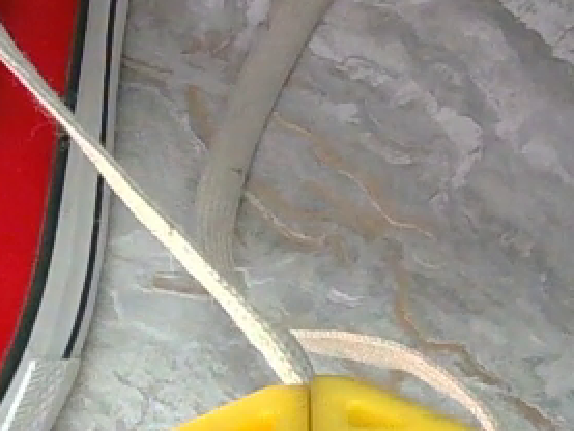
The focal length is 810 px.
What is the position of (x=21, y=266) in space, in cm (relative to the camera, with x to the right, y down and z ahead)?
(-6.0, 1.1, 18.7)

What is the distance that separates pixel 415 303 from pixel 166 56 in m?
0.090

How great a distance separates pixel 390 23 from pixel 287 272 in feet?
0.218

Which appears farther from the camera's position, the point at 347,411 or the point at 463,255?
the point at 463,255

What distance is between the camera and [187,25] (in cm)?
21.1

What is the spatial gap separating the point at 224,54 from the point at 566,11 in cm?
8.6

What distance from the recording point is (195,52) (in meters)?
0.210

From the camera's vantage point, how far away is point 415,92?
0.195 meters

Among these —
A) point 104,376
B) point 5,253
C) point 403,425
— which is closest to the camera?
point 403,425

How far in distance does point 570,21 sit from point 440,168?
0.154 ft

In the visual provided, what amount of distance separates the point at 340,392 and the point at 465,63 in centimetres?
12.3

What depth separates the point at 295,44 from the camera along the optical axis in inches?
8.01

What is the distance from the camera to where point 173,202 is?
0.209 m

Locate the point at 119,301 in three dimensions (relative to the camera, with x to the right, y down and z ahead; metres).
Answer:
(-0.043, 0.021, 0.211)

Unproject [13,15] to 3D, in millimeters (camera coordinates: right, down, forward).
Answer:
(-61, -45, 178)

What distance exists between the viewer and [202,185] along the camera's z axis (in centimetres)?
20.7

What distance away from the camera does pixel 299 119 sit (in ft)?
0.663

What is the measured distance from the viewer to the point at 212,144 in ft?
0.680

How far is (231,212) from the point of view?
205mm

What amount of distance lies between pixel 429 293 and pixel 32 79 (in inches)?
3.97

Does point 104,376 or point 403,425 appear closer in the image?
point 403,425

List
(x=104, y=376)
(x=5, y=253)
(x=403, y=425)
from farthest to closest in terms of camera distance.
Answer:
1. (x=104, y=376)
2. (x=5, y=253)
3. (x=403, y=425)
